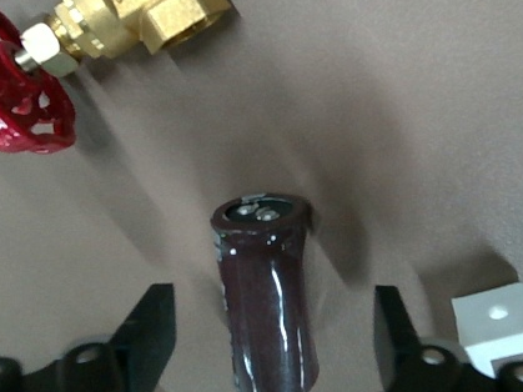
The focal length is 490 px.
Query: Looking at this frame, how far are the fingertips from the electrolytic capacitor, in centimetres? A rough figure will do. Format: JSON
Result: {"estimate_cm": 3}
